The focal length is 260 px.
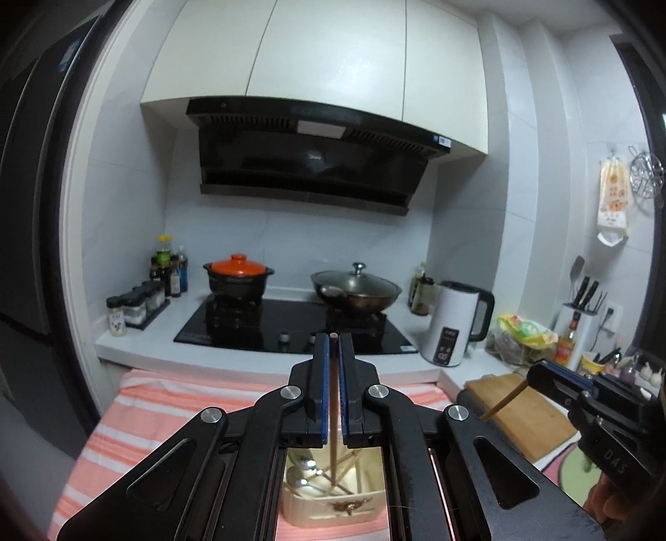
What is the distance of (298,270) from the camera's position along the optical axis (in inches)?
45.10

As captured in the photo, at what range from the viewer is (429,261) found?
3.936ft

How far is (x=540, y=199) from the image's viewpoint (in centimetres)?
70.4

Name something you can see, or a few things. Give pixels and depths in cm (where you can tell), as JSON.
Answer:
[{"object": "box", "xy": [328, 510]}, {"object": "striped cloth", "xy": [137, 420], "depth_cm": 36.4}]

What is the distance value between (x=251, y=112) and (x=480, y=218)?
2.889ft

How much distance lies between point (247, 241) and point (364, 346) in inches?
26.08

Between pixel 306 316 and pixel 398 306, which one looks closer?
pixel 306 316

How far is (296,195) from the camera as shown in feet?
3.30

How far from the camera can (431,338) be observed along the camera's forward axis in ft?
2.36

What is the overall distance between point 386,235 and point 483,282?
0.51 m

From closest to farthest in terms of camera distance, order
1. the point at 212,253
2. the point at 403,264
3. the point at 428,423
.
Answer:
the point at 428,423
the point at 212,253
the point at 403,264

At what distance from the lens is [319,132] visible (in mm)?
787

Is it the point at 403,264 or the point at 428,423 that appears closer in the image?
the point at 428,423

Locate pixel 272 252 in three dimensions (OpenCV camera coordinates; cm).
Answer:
(-25.4, -9.9, 110.7)

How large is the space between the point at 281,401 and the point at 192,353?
65.3cm

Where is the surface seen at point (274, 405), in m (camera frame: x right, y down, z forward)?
(-0.016, 0.037, 0.065)

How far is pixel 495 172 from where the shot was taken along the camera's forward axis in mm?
747

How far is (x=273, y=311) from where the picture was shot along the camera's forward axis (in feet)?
3.15
